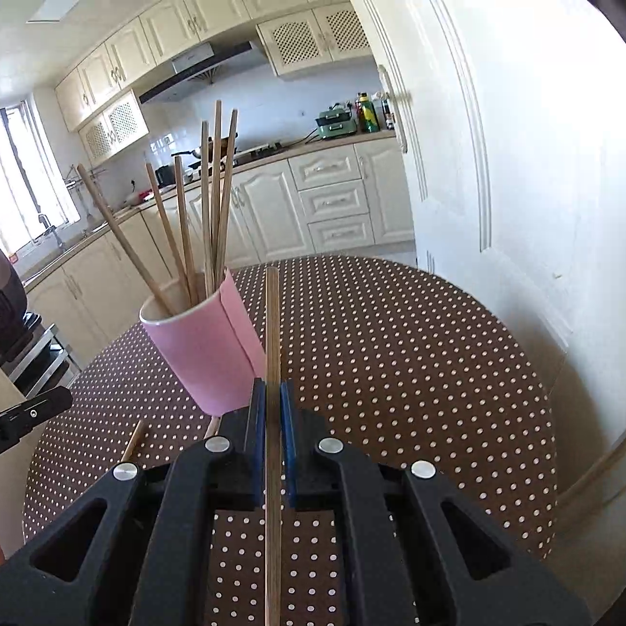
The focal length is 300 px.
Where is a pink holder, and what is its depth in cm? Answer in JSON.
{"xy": [211, 346], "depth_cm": 20.9}
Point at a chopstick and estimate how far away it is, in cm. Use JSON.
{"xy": [189, 279], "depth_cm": 25.1}
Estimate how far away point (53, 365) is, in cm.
77.4
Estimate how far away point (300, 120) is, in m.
1.842
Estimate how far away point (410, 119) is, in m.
0.530
